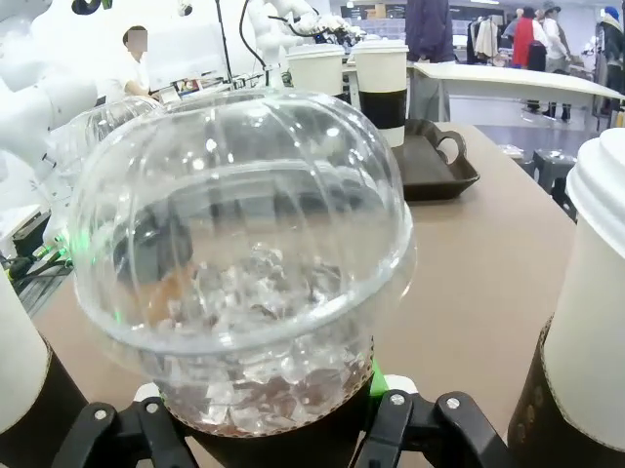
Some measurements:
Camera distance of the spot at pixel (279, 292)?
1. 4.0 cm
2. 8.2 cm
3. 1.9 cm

2

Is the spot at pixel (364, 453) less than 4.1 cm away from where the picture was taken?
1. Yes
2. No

2

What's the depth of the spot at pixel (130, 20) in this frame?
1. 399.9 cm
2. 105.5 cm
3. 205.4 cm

3

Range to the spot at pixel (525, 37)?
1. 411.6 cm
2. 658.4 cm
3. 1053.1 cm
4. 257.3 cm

1

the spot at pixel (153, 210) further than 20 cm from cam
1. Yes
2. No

2

